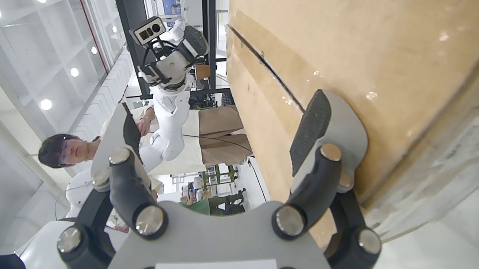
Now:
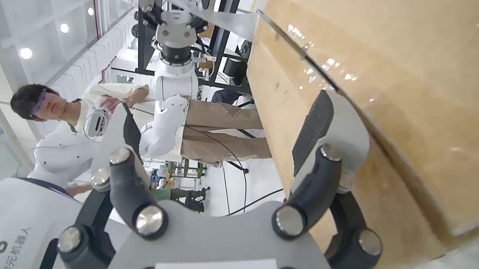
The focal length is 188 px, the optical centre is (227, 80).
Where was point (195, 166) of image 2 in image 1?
[226, 171]
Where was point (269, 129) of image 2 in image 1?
[246, 126]
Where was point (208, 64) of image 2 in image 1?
[206, 73]
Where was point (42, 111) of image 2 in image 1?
[67, 158]
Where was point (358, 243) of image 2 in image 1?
on the gripper
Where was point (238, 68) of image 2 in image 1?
hidden
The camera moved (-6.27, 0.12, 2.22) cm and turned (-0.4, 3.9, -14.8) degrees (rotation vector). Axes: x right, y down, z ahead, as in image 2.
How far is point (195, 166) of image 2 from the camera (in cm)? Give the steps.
Match in image 1: (226, 171)
Lens distortion: small
Without the rotation = (226, 171) rotated by (0.4, -3.9, 14.8) degrees = (190, 165)
Parallax in x = 190 - 195 = -5 px, too small to triangulate
Estimated depth ≈ 235.6 cm
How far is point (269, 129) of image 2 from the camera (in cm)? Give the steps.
Match in image 1: (246, 126)
Lens distortion: small
Without the rotation = (246, 126) rotated by (0.4, -3.9, 14.8) degrees = (221, 126)
Parallax in x = 221 - 269 = -48 px
Pixels from centre = 221 - 227 = -6 px
Depth = (focal length * move right - pixels from centre * move ahead) / parallax = (188 * (-6.27) - (-6) * 2.22) / (-48) = (-1178.76 - (-13.32)) / (-48) = -1165.44 / (-48) = 24.3 cm
